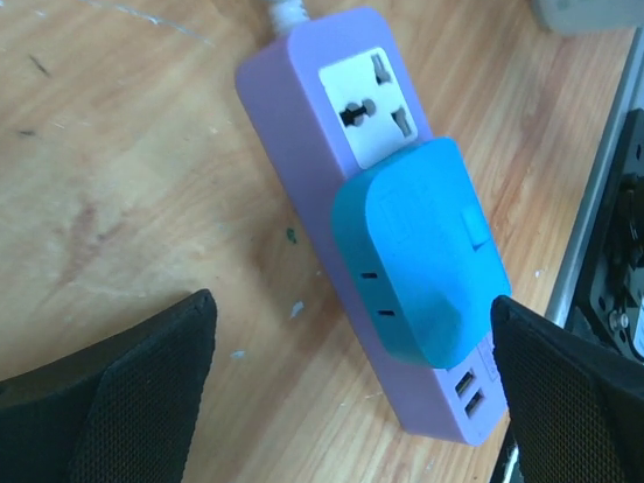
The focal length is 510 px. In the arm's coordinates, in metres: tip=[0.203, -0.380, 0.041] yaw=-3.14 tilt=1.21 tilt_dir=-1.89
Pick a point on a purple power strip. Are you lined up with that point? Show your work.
Purple power strip: pixel (312, 76)
Where the gripper would land if lowered straight down: (350, 302)
Offset right in the image ≈ -0.019 m
Offset up in the image ≈ 0.065 m
Image right, in the arm's axes = (cos(yaw), sin(yaw)) = (cos(-3.14), sin(-3.14)) = (-1.000, -0.002)
Image up, in the arm's axes = (-sin(yaw), cos(yaw)) = (0.002, -1.000)
Move = offset right × image right + offset up × image up = -0.019 × (-1.000, -0.002) + 0.065 × (0.002, -1.000) = (0.019, -0.065) m
New position = tip + move = (0.203, -0.380) + (0.019, -0.065) = (0.222, -0.445) m
Distance to move = √(0.019² + (-0.065)²) = 0.068 m
Lined up (within 0.02 m)? 0.068 ≥ 0.02, so no
